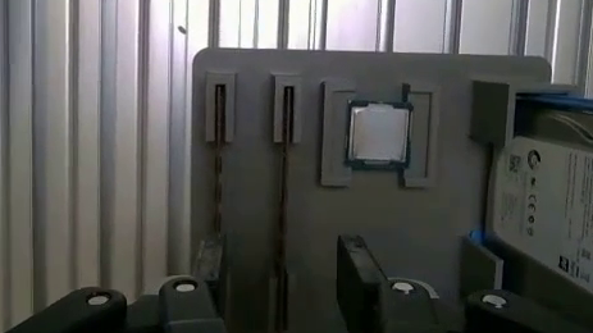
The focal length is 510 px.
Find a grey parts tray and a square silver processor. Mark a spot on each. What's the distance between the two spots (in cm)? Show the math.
Grey parts tray: at (437, 73), depth ≈ 28.7 cm
Square silver processor: at (378, 132), depth ≈ 27.8 cm
Gap across the image ≈ 4.9 cm
Depth gap = 28.7 − 27.8 = 0.9 cm
Distance = √(gap across the image² + depth gap²) = √(4.9² + 0.9²) = 5.0 cm
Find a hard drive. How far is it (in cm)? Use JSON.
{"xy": [578, 208], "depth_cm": 21.8}
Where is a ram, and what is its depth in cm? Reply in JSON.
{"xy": [284, 220], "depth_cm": 28.9}
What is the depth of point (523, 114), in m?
0.259
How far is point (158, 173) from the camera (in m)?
0.296
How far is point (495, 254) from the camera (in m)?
0.281
